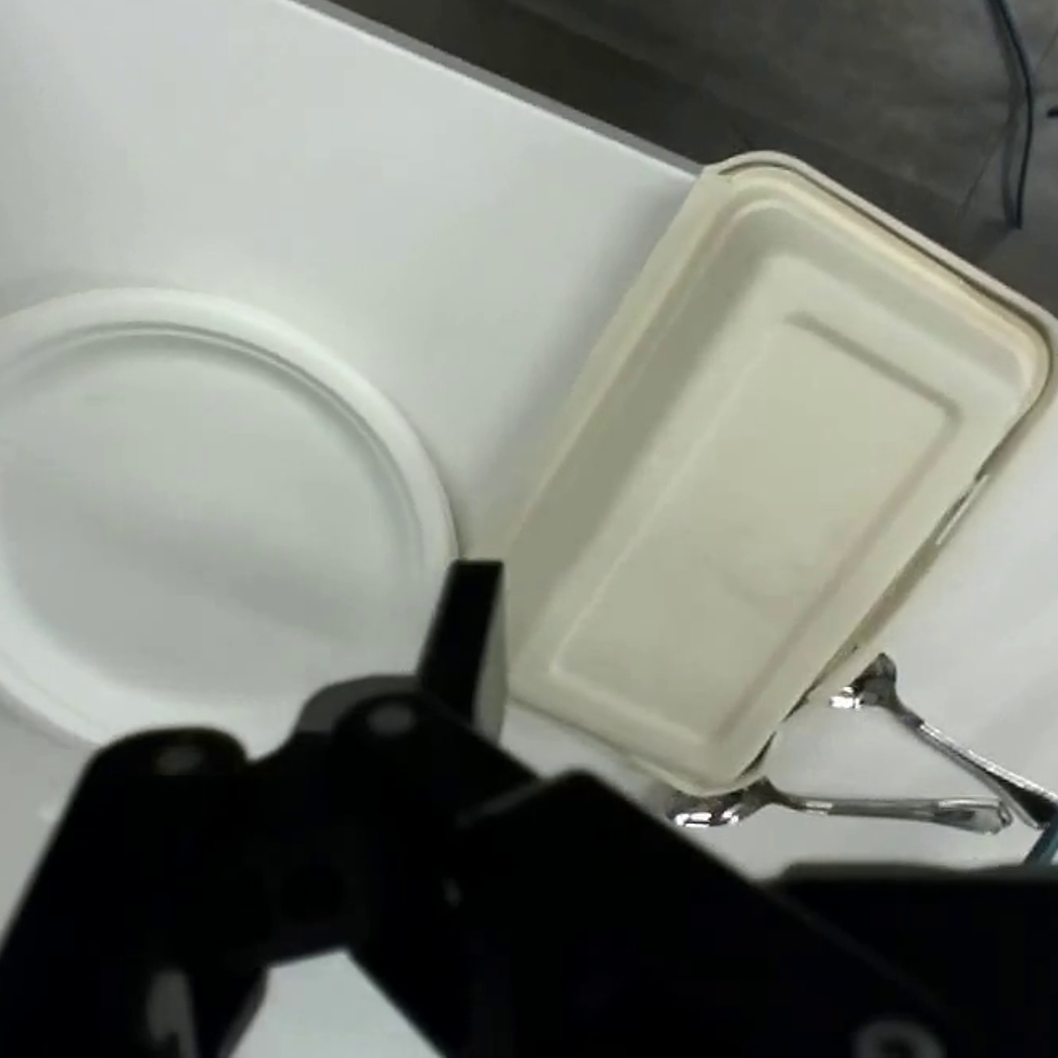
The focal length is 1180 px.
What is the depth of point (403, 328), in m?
0.462
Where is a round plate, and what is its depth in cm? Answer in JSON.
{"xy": [172, 512], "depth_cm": 49.4}
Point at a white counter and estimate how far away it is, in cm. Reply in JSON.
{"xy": [233, 143], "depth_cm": 43.4}
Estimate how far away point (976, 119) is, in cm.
128.3
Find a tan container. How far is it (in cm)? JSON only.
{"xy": [740, 495], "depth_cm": 41.4}
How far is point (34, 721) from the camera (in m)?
0.517
